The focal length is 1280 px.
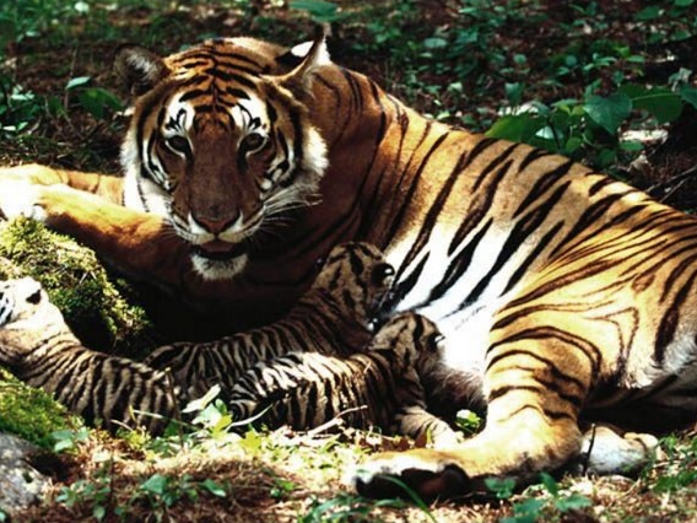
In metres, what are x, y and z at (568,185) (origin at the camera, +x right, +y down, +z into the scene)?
(0.91, -0.31, 5.28)

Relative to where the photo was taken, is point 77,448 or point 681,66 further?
point 681,66

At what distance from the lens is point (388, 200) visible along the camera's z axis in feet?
18.0

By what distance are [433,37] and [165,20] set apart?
1.69m

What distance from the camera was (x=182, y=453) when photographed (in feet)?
13.0

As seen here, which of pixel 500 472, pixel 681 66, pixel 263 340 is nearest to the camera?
pixel 500 472

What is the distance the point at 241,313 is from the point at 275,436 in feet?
3.59

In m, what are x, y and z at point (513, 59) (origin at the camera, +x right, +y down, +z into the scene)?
(0.98, -1.20, 7.57)

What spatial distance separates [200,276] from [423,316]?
928 millimetres

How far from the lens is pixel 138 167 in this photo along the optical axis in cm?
535

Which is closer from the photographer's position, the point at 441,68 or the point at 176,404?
the point at 176,404

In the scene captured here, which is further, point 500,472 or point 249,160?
point 249,160

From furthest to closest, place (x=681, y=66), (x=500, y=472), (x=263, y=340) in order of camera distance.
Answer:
(x=681, y=66) > (x=263, y=340) > (x=500, y=472)

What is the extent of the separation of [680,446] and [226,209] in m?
1.91

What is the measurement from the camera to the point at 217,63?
5.30 metres

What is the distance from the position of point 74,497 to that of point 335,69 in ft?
8.38

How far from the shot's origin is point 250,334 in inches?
192

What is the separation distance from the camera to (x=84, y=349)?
4.67 meters

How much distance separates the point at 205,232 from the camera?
16.2 feet

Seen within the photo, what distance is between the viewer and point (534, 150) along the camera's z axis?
556cm

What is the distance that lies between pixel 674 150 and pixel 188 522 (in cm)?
374

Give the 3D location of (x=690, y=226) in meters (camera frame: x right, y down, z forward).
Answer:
(1.32, -0.14, 4.90)

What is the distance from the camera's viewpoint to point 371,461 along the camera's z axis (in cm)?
384
